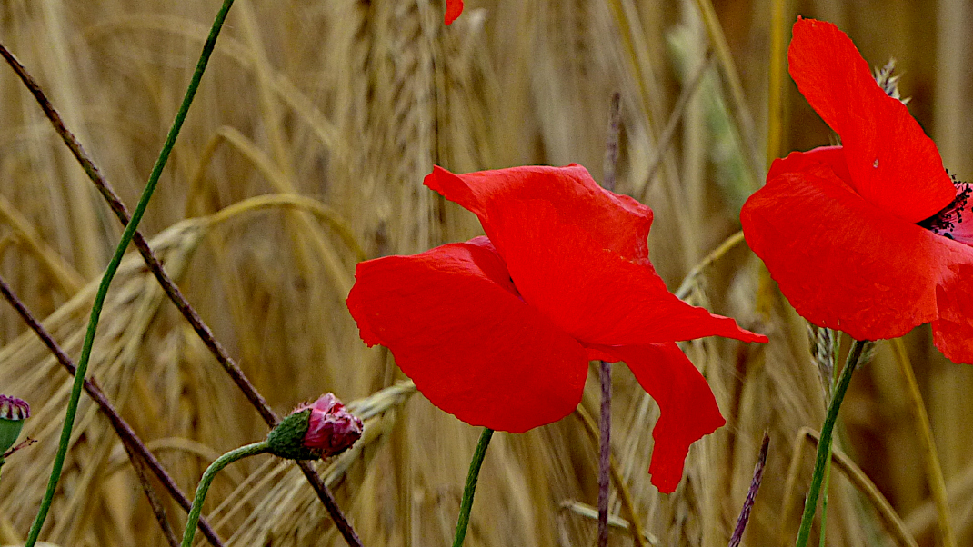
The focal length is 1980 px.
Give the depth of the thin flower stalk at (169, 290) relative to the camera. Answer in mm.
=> Depth: 329 millimeters.
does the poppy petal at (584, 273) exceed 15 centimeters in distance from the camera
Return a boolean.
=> True
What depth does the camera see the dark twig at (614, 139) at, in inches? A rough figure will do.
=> Approximately 15 inches.
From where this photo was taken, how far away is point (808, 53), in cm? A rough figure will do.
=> That's 31 centimeters.
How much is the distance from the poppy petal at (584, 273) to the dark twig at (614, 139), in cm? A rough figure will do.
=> About 9 centimeters.
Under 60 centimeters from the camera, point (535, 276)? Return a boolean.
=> True
